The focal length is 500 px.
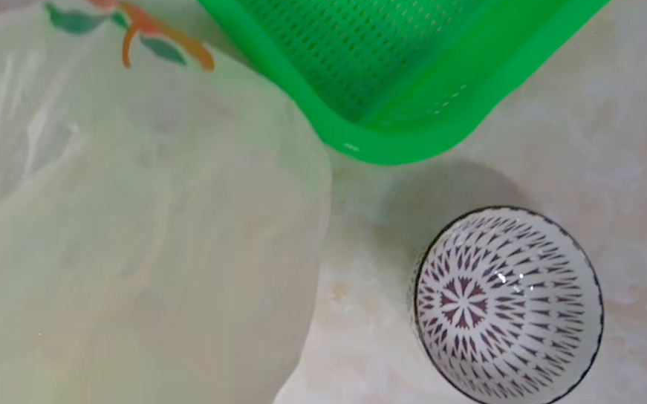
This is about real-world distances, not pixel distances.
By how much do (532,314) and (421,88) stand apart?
0.162m

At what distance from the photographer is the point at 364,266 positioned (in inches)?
15.35

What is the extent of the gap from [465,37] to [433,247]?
16.7cm

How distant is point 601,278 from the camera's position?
44.2 cm

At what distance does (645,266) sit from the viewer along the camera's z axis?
17.83 inches

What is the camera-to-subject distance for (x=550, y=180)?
44.0cm

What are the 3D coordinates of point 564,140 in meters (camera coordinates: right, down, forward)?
(0.169, -0.042, 0.449)

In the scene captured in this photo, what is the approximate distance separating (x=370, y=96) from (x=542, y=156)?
136 millimetres

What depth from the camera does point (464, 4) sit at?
17.25 inches

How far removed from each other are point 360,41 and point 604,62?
0.189 meters

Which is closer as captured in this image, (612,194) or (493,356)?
(493,356)

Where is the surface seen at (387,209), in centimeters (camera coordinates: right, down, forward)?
(4.1, 0.5, 40.1)

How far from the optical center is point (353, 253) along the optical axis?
38.9 cm

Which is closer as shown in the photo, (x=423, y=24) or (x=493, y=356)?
(x=493, y=356)

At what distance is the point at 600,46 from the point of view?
46.8 cm

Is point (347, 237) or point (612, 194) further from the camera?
point (612, 194)

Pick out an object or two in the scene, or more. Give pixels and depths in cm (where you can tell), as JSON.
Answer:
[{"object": "patterned bowl", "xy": [509, 306], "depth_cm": 39.7}, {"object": "bag", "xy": [15, 329]}]

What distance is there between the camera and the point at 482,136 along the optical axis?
0.430 metres
